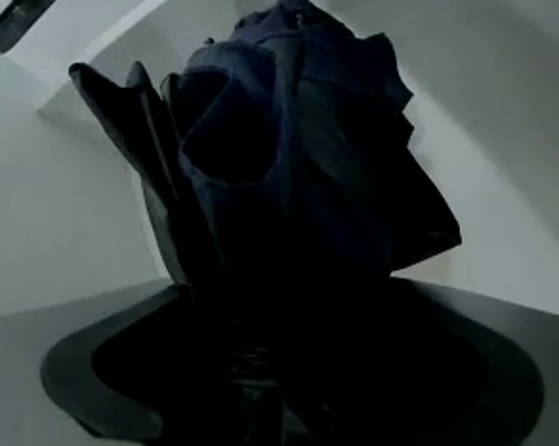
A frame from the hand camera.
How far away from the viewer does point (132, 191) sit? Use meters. 0.213
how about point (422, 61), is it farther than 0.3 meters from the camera Nope.
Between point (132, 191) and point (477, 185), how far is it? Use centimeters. 23.5
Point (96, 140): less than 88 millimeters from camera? Nope.
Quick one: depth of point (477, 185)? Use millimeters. 140
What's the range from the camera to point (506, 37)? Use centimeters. 13.5
